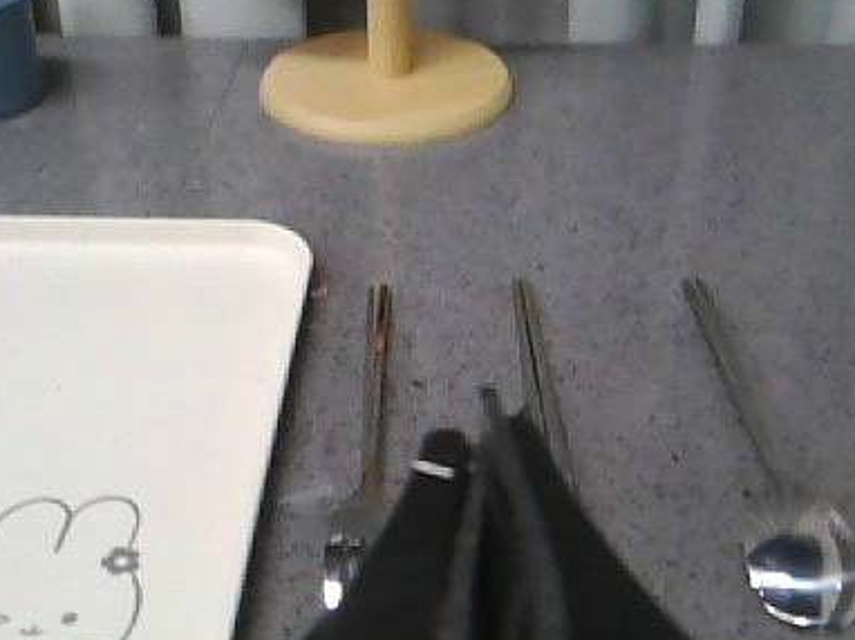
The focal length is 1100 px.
Operator: If something struck the spoon at (802, 558) on its left as seen in the photo, would the spoon at (802, 558) move toward the edge or the middle of the frame?
Options: the edge | the middle
Robot: the edge
Operator: From the camera's view, if the gripper moved a little leftward, would the space between it and the spoon at (802, 558) get smaller or larger?
Options: smaller | larger
Robot: larger
